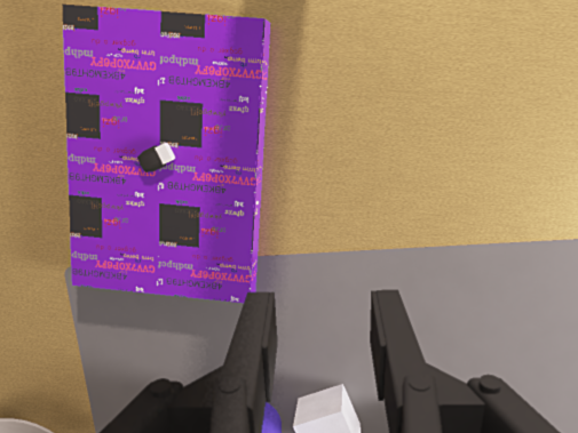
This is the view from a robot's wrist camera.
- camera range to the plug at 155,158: 44.1 centimetres.
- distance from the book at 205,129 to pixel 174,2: 11.0 centimetres.
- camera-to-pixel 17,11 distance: 46.9 centimetres.
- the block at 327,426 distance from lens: 46.9 centimetres.
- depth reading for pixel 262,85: 43.4 centimetres.
